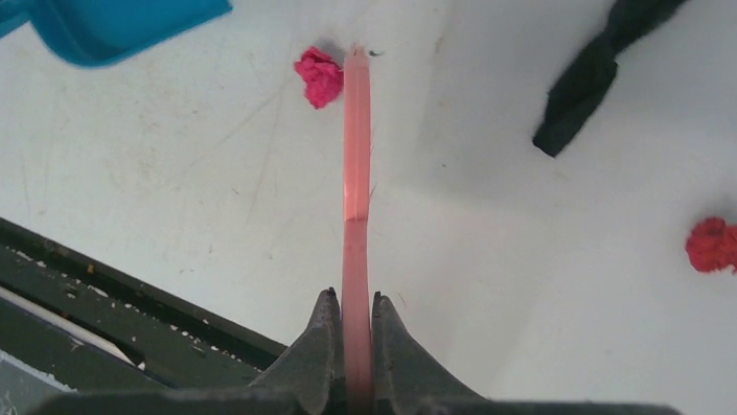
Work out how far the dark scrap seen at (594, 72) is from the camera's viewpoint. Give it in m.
Depth: 0.286 m.
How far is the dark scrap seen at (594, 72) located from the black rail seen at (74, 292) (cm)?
Estimated: 49.6 cm.
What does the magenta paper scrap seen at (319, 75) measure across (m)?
I'd estimate 0.039 m.
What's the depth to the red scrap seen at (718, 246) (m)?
The depth is 0.273 m.
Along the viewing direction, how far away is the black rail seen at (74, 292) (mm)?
It's 452 mm away.
